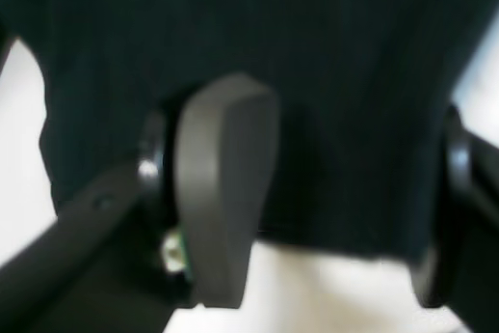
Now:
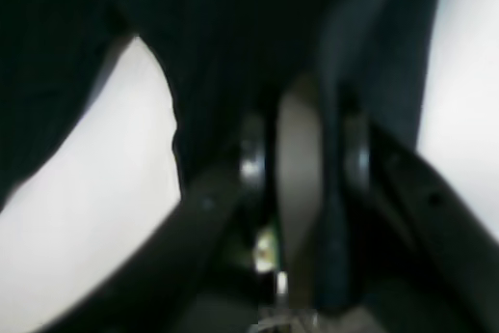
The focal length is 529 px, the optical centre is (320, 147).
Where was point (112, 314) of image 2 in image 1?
on the gripper
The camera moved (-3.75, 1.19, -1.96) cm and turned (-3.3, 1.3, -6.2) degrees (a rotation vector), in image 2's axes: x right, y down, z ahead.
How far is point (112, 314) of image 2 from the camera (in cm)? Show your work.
In image 1: it moves with the camera, so can't triangulate
Depth by eye ~ 6.2 cm
